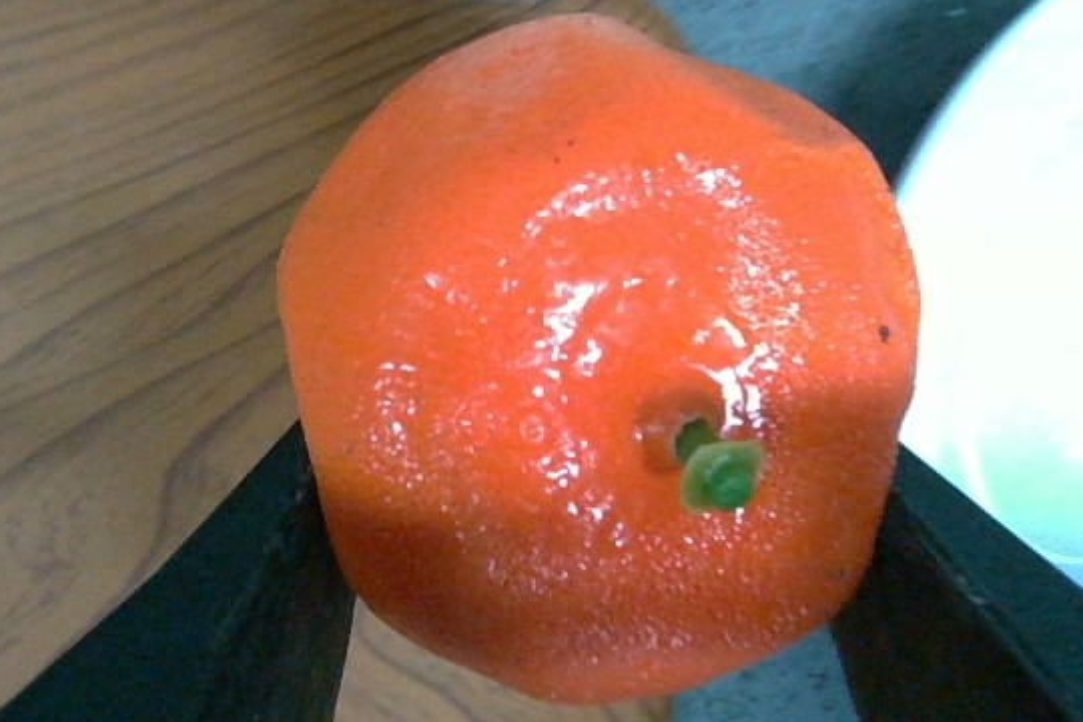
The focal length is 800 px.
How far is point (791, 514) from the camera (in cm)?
7.0
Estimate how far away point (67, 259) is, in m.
0.13
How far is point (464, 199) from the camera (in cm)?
6.8
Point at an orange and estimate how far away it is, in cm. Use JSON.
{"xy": [594, 247], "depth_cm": 6.7}
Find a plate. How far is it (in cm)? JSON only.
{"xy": [1021, 183], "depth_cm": 17.7}
